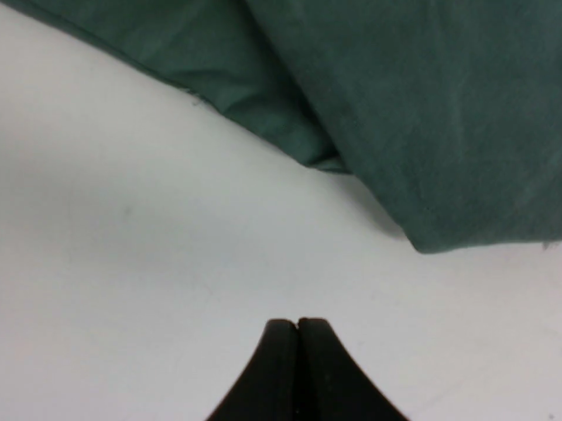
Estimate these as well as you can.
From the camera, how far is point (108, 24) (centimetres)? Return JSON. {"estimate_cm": 16}
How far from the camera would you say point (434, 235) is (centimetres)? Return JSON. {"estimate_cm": 16}
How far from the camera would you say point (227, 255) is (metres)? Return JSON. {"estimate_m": 0.17}
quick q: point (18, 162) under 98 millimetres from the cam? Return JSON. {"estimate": false}
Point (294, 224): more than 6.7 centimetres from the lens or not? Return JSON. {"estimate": true}
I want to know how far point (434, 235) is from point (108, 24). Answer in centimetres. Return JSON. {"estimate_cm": 12}
